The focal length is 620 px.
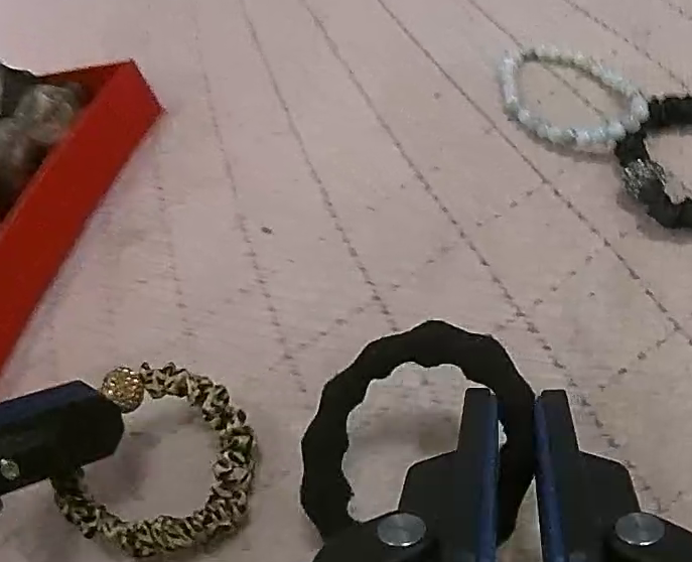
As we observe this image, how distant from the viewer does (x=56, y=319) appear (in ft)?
0.824

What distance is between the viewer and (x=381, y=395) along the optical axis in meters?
0.173

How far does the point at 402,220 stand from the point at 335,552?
0.143m

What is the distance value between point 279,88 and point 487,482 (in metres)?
0.234

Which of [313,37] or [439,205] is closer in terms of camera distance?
[439,205]

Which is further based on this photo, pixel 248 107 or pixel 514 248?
pixel 248 107

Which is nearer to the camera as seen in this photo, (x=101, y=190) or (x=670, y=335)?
(x=670, y=335)

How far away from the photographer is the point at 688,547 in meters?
0.066

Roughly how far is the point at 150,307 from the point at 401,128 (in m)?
0.119

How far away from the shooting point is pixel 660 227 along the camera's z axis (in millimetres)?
166

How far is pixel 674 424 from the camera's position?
5.27 inches

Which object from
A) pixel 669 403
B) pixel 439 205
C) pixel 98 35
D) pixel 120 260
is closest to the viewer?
pixel 669 403

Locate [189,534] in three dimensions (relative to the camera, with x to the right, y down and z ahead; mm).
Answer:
(-47, 71, 162)

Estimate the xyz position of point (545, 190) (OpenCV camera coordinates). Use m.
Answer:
(0.064, -0.029, 0.191)

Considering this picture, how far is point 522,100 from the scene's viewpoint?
21.8cm

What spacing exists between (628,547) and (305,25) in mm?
301

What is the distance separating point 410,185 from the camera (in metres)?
0.215

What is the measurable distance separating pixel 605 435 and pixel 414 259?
8.3 cm

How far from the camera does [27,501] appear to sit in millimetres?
200

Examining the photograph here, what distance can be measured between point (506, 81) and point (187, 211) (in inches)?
5.52

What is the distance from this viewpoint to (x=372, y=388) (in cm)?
17.5

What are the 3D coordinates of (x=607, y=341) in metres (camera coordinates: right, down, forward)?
(0.069, 0.017, 0.154)

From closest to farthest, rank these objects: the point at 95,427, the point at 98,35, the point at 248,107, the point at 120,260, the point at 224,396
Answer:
1. the point at 95,427
2. the point at 224,396
3. the point at 120,260
4. the point at 248,107
5. the point at 98,35
